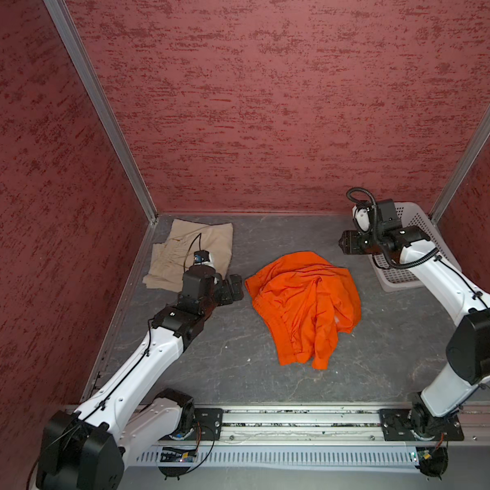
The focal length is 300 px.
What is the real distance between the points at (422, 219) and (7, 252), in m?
1.203
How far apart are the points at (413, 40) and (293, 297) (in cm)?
78.7
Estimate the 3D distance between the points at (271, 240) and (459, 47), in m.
0.818
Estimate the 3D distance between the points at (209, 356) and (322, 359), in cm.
33.0
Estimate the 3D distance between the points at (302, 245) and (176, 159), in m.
0.561
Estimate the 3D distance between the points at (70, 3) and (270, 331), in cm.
100.6
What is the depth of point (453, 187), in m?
1.138
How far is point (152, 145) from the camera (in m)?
1.023
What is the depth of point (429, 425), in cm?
66.0
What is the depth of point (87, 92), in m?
0.861
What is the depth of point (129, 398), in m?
0.447
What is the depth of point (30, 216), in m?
0.663
